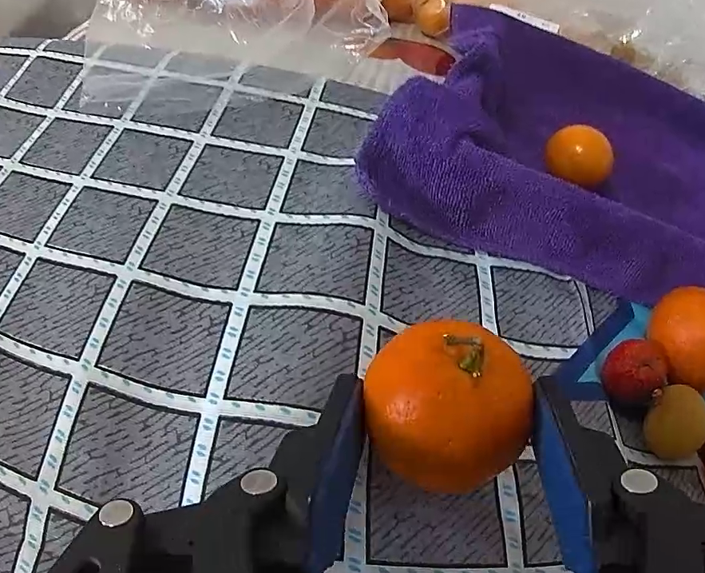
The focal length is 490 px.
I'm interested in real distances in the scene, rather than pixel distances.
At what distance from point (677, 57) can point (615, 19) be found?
0.064 metres

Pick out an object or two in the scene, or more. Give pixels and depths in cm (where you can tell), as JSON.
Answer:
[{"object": "checked bedcover", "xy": [81, 268], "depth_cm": 15.3}, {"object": "stemmed mandarin", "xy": [447, 404], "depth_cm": 10.0}, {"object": "purple towel", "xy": [653, 203]}]

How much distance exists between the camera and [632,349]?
14.5 centimetres

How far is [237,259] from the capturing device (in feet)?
0.548

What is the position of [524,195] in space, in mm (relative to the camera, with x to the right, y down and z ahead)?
(62, -33, 167)

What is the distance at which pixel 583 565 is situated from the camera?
0.208 ft

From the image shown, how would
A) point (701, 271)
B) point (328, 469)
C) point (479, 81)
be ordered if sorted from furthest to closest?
point (479, 81), point (701, 271), point (328, 469)

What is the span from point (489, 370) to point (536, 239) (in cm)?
9.0

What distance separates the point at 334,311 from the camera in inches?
6.06

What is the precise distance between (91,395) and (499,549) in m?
0.120

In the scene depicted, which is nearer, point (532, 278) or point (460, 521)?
point (460, 521)

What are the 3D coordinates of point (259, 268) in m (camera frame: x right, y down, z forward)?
(-0.032, -0.006, 0.165)

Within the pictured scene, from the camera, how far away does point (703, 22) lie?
1.018ft

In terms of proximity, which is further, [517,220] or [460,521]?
[517,220]

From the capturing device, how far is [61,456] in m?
0.112

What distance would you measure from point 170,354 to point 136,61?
169mm

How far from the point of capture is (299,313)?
0.503 ft

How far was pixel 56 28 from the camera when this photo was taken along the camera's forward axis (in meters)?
0.362
